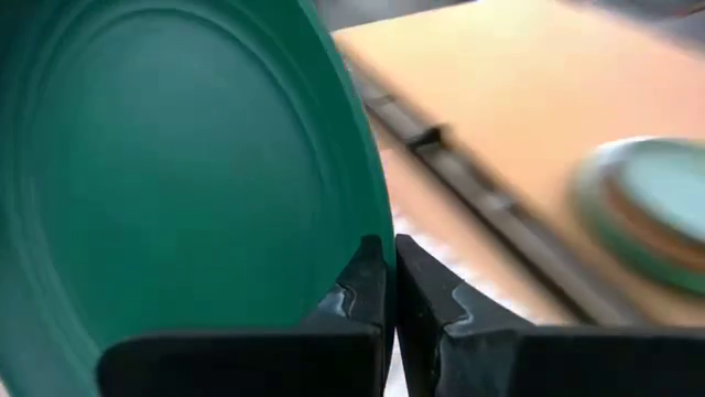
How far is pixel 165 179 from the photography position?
0.143 meters

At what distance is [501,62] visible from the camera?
0.762 metres

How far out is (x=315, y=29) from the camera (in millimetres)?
103

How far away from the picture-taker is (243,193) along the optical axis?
0.136 m

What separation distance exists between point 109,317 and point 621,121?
2.502 feet

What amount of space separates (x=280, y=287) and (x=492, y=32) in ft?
3.042

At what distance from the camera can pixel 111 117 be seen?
0.475ft

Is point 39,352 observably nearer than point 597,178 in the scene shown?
Yes

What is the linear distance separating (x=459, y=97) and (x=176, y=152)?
61.8 centimetres

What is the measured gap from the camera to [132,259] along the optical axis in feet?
0.507

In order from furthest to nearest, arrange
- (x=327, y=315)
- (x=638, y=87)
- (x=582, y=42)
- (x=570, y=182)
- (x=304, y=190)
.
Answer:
(x=582, y=42), (x=638, y=87), (x=570, y=182), (x=304, y=190), (x=327, y=315)

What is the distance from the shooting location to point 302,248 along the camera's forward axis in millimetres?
134

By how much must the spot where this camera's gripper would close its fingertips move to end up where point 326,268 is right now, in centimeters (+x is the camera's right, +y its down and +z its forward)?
(-2.0, 0.7, 2.1)

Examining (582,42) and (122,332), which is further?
(582,42)

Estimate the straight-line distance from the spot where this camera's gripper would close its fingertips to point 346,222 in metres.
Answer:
0.021

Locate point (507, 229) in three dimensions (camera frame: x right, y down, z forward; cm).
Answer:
(19.9, 4.1, 45.6)

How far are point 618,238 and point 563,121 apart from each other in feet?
0.918

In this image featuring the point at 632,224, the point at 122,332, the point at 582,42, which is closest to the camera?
the point at 122,332

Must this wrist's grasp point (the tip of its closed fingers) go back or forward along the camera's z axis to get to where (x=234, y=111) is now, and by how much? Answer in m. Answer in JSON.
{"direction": "forward", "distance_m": 0.023}

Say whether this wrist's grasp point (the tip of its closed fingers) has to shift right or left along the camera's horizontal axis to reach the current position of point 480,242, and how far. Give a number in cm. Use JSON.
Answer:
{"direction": "right", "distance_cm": 15.1}

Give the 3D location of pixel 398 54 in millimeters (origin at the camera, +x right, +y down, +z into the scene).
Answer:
(102, -315, 786)

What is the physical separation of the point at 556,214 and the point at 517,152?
128 mm

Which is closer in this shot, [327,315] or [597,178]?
[327,315]

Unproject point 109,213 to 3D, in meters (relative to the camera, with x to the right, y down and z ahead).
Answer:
(-0.105, 0.007, 0.154)

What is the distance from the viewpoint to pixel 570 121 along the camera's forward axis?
61.8cm

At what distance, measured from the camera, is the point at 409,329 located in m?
0.080
